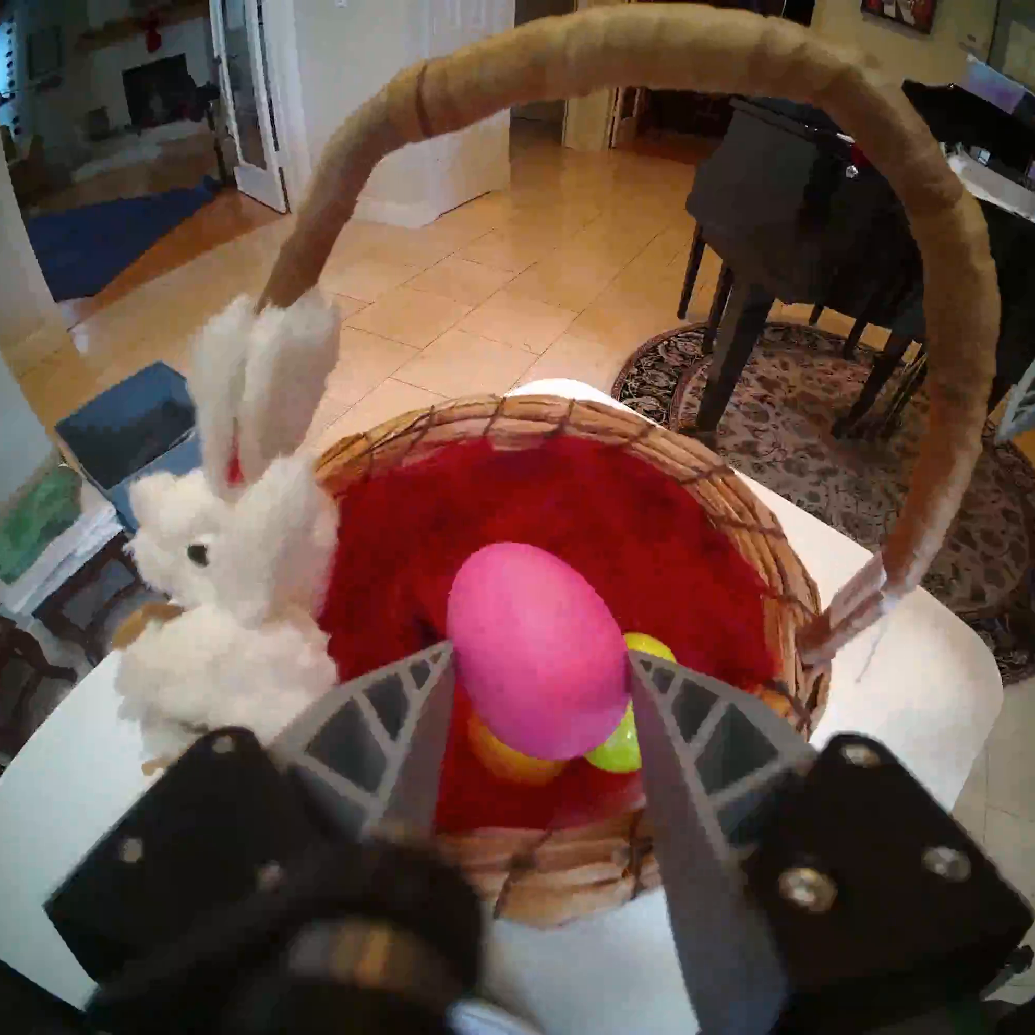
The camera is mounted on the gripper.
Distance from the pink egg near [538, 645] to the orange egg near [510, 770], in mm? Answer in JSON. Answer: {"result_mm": 71}
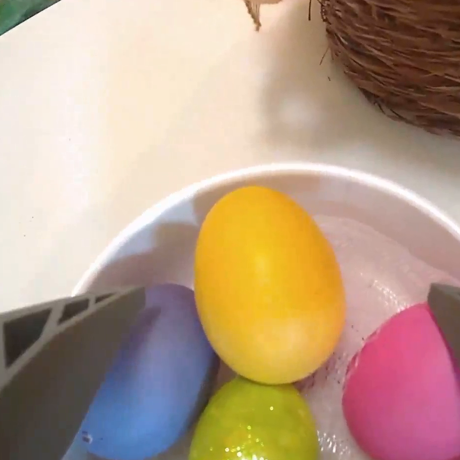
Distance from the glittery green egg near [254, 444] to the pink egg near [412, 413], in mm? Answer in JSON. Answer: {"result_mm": 40}
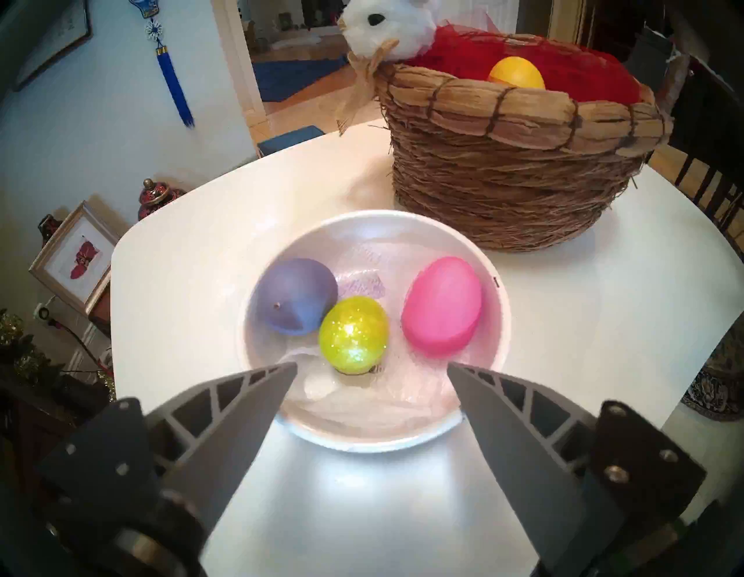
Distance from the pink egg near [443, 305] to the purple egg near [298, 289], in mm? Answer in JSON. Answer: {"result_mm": 72}
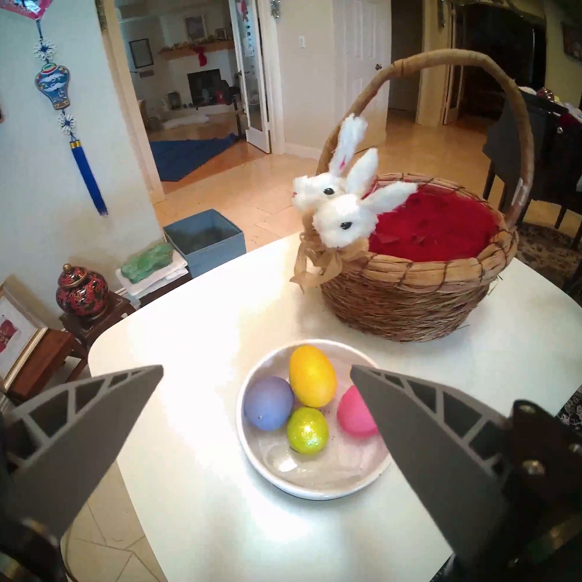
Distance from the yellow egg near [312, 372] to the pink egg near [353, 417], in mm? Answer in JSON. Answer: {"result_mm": 49}
